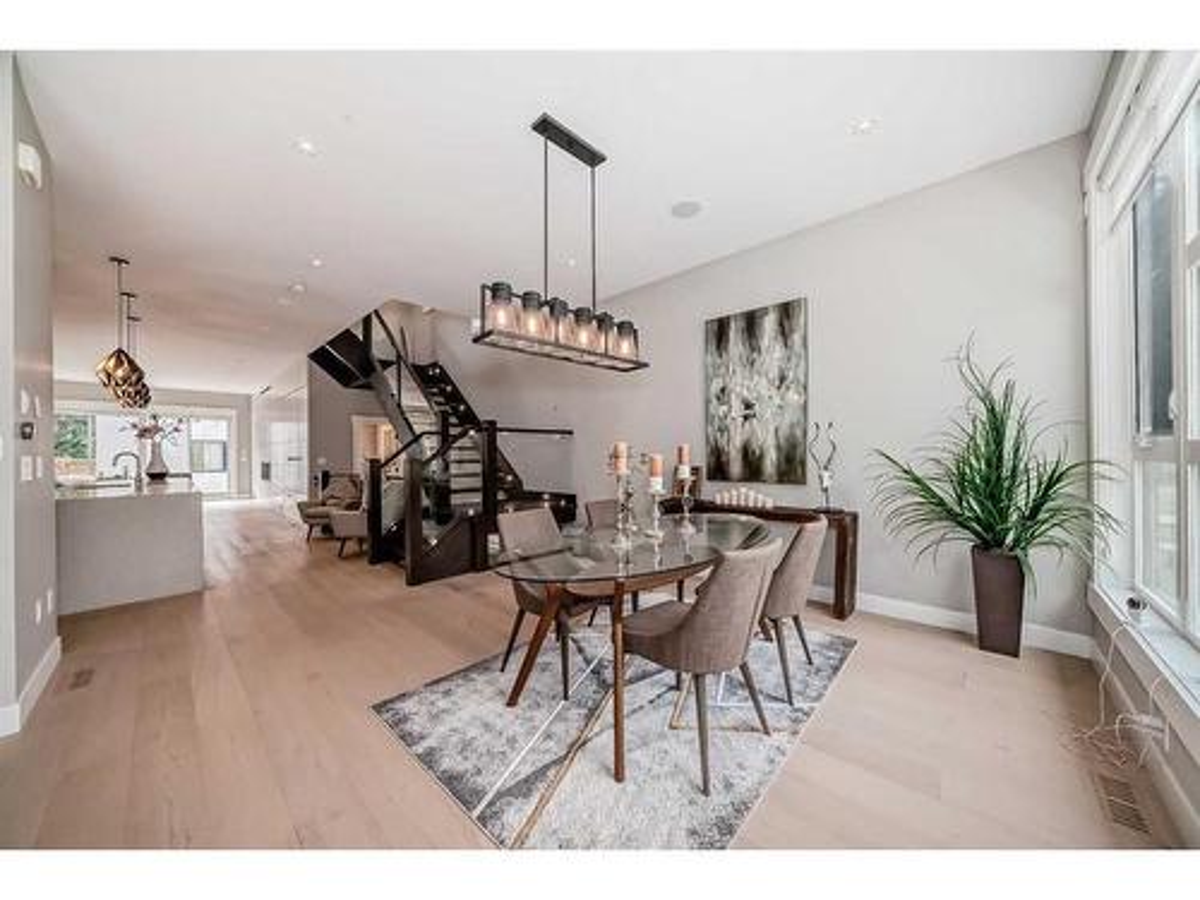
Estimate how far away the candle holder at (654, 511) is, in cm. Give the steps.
Edge pixels: (654, 480), (653, 540)
Real size ≈ 35.8 cm
Size in the image = √((654 − 653)² + (540 − 480)²) = 60 px
Focal length ≈ 470 px
Depth = focal length × real size / size in the image = 470 × 35.8 / 60 = 280.4 cm
